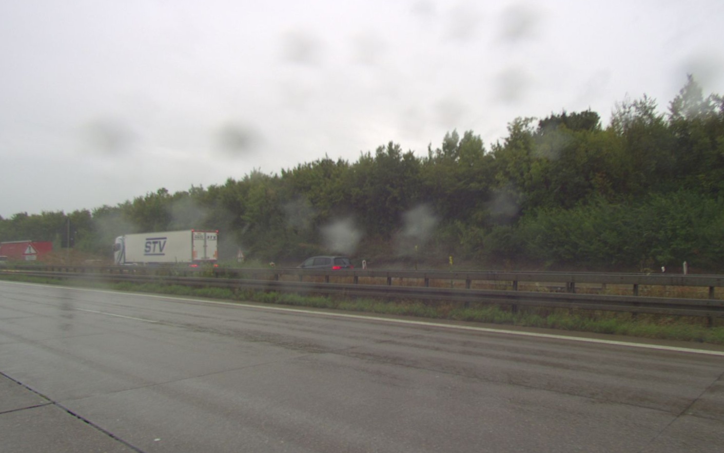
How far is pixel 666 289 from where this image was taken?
10322 mm

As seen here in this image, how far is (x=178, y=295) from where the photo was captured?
70.0 ft

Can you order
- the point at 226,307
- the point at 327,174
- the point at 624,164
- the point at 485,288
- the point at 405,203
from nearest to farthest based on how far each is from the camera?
the point at 485,288, the point at 226,307, the point at 624,164, the point at 405,203, the point at 327,174

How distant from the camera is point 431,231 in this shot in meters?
46.7

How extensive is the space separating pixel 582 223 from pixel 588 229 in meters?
0.77

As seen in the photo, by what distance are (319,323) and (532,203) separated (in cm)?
3257

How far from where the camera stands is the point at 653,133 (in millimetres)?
34627

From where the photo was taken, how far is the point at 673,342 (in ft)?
28.5

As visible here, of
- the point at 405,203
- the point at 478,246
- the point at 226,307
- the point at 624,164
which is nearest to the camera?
the point at 226,307

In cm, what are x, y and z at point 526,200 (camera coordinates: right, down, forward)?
(1307, -201, 4016)

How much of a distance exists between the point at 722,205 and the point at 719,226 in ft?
10.5

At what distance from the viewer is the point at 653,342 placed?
891 cm

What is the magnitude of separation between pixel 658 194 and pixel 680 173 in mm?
2601

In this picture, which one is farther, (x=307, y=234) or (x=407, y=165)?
(x=307, y=234)

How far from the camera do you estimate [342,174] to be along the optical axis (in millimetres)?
61306

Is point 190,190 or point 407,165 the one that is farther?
point 190,190

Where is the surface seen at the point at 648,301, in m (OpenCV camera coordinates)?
(5.47, 1.38, 9.41)

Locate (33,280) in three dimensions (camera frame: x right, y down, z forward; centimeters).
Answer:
(-2167, 349, 3504)

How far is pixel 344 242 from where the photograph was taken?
5402cm

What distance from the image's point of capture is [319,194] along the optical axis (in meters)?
59.1

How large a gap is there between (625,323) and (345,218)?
158 ft

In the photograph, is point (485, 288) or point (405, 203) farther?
point (405, 203)

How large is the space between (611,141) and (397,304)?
28600 millimetres
